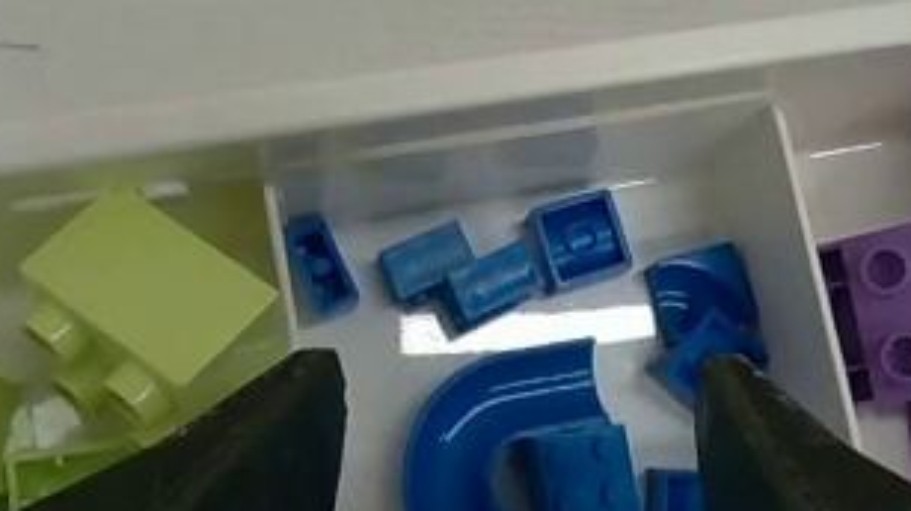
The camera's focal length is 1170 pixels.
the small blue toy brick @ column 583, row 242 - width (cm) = 1.6
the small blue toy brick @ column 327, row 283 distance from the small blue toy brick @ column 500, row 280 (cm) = 3.1
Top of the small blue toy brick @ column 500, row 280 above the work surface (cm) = 1.7
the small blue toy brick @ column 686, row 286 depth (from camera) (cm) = 21.9
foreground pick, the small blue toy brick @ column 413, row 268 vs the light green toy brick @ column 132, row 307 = light green toy brick
